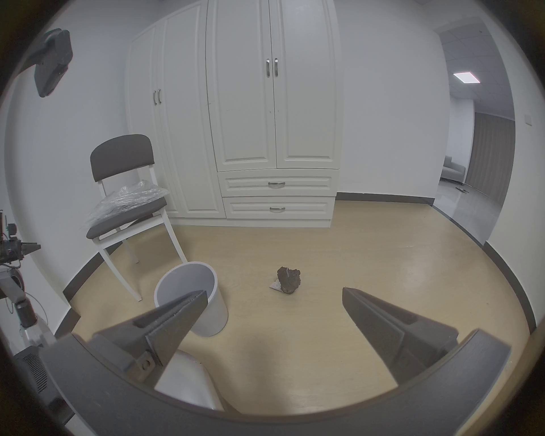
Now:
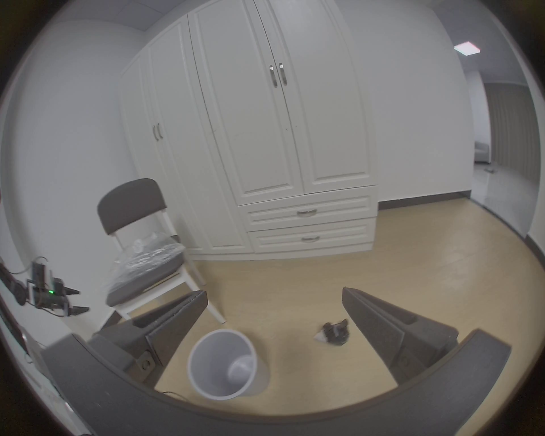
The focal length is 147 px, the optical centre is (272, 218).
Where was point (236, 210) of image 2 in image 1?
[215, 175]
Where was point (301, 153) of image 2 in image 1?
[278, 133]
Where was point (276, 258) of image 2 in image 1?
[246, 225]
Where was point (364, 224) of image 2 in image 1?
[324, 202]
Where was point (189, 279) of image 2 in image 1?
[168, 221]
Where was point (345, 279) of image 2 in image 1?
[304, 246]
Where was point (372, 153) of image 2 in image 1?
[337, 143]
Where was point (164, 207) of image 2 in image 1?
[152, 163]
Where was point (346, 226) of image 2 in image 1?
[308, 202]
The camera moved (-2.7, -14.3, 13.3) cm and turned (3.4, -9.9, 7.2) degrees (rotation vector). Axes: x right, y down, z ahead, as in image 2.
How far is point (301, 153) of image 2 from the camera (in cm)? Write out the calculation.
Same point in image 1: (278, 133)
Lens distortion: too large to triangulate
Estimated depth ~ 66.8 cm
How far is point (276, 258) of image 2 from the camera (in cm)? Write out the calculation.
Same point in image 1: (246, 225)
Lens distortion: small
With the camera's turn undone = (246, 225) rotated by (-3.4, 9.9, -7.2) degrees = (273, 235)
Parallax in y = 235 - 258 = -23 px
Pixels from centre = 235 - 218 = 17 px
Depth = (focal length * move down - pixels from centre * move ahead) / parallax = (147 * (-14.3) - 17 * 13.3) / (-23) = (-2102.1 - 226.1) / (-23) = -2328.2 / (-23) = 101.2 cm
